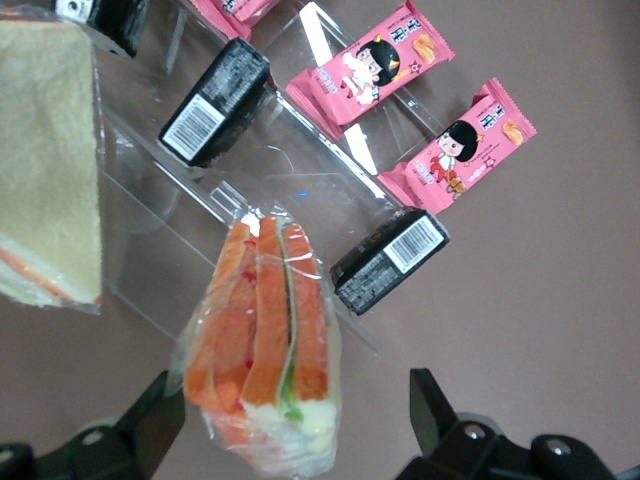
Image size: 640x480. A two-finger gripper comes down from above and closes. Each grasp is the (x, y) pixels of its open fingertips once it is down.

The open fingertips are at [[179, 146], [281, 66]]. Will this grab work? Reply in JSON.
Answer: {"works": false, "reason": "finger_hits_object"}

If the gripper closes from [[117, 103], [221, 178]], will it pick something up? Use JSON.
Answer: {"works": true}

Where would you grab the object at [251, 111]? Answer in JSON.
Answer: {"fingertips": [[148, 106], [286, 139]]}

